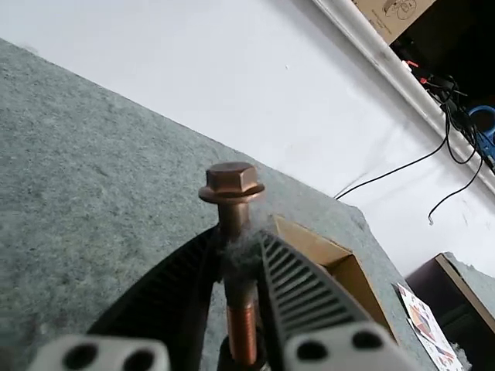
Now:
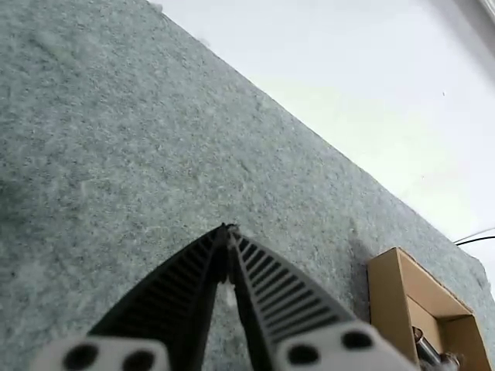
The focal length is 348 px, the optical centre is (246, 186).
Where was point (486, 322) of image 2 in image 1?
[371, 258]
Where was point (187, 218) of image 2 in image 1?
[33, 240]
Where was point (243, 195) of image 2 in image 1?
[104, 201]
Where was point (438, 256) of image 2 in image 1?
[321, 212]
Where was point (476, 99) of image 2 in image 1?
[314, 67]
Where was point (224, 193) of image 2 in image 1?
[80, 204]
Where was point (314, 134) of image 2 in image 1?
[180, 125]
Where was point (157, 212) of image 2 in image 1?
out of view
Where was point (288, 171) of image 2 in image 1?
[156, 167]
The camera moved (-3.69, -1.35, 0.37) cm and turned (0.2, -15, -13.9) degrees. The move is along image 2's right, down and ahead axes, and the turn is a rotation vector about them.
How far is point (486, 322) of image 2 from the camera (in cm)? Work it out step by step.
Same point in image 1: (371, 258)
Lens distortion: small
Corrected for the turn = (371, 258) rotated by (-0.2, 15, 13.9) degrees = (461, 313)
Shift in x = 461 − 486 = -25 px
Pixels from centre = 461 − 246 = 215 px
Depth = (focal length × move right − pixels from centre × move ahead) / shift = (348 × (-3.69) − 215 × 0.37) / (-25) = (-1284.12 − 79.55) / (-25) = -1363.67 / (-25) = 54.5 cm
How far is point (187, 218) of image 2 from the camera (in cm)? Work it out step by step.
Same point in image 1: (33, 240)
Lens distortion: small
Corrected for the turn = (33, 240) rotated by (-0.2, 15, 13.9) degrees = (137, 198)
Shift in x = 137 − 187 = -50 px
Pixels from centre = 137 − 246 = -109 px
Depth = (focal length × move right − pixels from centre × move ahead) / shift = (348 × (-3.69) − (-109) × 0.37) / (-50) = (-1284.12 − (-40.33)) / (-50) = -1243.79 / (-50) = 24.9 cm
